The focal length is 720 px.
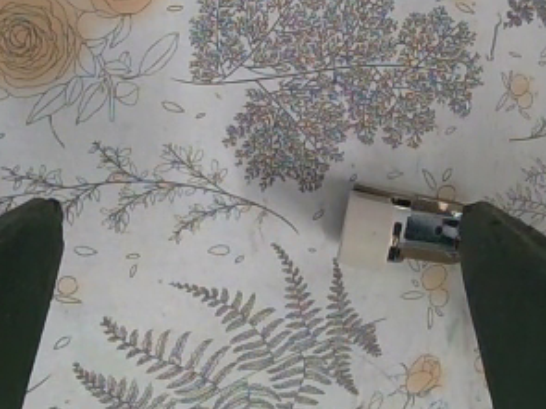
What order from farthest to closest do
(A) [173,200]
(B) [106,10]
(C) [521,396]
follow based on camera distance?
(A) [173,200] → (B) [106,10] → (C) [521,396]

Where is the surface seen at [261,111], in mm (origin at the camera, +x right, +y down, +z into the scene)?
(-4, -37, 284)

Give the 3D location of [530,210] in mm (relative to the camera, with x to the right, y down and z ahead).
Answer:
(119, 2, 335)

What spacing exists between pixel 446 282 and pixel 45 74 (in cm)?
19.2

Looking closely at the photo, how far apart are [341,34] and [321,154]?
0.05 meters

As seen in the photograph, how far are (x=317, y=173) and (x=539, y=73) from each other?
118 millimetres

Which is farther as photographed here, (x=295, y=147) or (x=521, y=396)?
(x=295, y=147)

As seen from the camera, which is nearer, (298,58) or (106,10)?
(106,10)

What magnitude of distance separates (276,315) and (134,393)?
6.3 centimetres

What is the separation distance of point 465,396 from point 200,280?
0.14m

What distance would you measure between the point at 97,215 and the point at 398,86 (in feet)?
0.44

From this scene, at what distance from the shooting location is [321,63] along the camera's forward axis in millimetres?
289

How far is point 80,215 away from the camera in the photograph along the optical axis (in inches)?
10.53

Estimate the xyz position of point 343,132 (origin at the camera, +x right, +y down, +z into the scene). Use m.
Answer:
(0.029, -0.030, 0.297)

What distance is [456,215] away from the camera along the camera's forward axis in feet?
1.01

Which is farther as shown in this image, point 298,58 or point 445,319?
point 445,319

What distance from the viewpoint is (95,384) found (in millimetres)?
280

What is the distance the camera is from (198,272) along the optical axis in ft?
0.94

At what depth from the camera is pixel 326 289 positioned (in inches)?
12.06

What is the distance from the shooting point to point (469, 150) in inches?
12.55

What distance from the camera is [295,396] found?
310 mm

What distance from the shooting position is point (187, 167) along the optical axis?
278 millimetres

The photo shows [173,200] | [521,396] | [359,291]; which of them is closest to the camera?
[521,396]
